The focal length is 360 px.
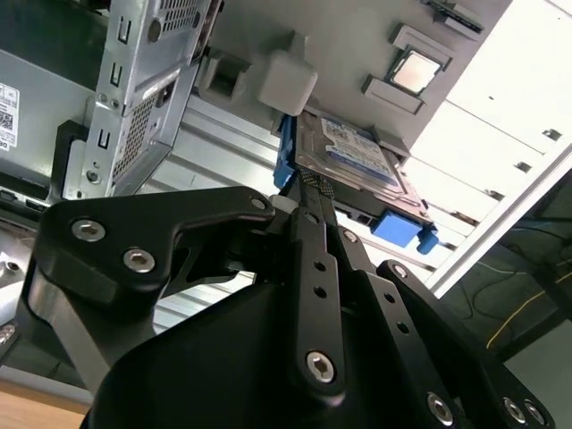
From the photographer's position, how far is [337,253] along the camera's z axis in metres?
0.119

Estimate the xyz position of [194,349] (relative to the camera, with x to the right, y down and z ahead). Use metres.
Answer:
(-0.016, 0.025, 0.064)

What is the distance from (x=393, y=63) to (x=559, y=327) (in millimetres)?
1849

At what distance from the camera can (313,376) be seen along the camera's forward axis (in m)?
0.061

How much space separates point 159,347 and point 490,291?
5.835 feet

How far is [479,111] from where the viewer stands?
1.139 ft

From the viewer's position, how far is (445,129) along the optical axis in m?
0.357

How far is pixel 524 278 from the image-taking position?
4.899ft

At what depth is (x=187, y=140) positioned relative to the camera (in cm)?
37.6

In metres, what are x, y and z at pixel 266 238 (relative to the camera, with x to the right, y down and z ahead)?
(-0.005, 0.008, 0.109)

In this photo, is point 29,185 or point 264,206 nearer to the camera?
point 264,206

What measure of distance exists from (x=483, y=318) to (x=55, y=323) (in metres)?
1.891

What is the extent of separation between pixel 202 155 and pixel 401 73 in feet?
0.706

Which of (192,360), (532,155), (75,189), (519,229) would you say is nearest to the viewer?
(192,360)

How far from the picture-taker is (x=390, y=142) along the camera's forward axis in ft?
1.085

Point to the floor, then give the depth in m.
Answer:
(493,311), 1.605 m

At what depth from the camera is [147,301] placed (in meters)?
0.070

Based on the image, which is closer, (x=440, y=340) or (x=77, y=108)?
(x=440, y=340)
